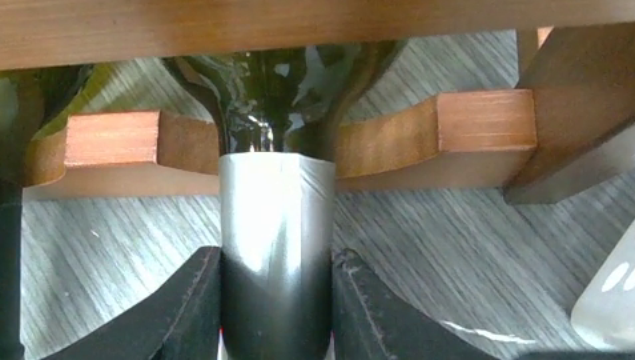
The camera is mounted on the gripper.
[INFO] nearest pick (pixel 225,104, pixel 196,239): Pixel 225,104
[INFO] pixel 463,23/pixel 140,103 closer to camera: Pixel 463,23
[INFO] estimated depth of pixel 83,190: 6.8 inches
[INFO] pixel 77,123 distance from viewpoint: 5.8 inches
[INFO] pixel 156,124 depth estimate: 5.7 inches
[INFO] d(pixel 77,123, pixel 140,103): 1.9 inches
